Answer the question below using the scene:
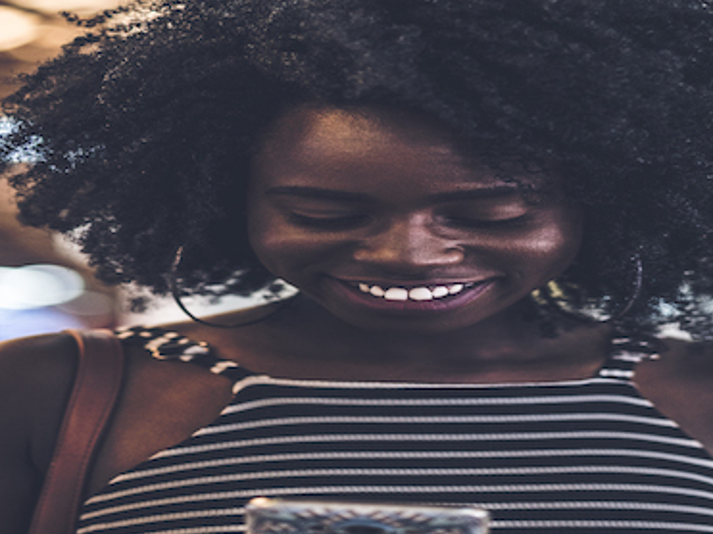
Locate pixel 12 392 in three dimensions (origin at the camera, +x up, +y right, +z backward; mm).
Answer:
(-87, -236, -1374)

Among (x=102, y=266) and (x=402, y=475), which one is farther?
(x=102, y=266)

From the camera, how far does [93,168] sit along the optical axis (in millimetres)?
1533

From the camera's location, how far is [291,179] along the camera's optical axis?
1.32 metres

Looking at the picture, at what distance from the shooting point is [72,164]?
1548 mm

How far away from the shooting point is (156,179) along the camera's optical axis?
151 centimetres

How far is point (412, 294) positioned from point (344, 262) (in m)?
0.05

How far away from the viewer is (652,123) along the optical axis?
140 centimetres

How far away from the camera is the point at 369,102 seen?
1.32 meters

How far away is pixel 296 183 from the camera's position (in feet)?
4.32

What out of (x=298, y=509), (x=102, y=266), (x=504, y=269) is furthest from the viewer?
(x=102, y=266)

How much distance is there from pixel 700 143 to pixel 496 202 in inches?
8.1

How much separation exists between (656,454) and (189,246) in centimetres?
40

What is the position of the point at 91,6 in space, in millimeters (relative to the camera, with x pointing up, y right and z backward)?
(1657, -1674, -12621)

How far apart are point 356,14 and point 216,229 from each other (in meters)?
0.26

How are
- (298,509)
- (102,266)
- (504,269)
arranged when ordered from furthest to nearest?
(102,266) → (504,269) → (298,509)

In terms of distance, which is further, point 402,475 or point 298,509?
point 402,475

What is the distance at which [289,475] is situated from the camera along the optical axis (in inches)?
53.0

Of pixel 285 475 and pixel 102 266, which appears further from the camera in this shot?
pixel 102 266

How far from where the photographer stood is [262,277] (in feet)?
5.22

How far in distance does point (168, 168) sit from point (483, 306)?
0.97ft

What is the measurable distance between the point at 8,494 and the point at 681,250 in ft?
1.79

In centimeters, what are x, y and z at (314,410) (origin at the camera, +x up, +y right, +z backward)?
(-10, -3, -137)
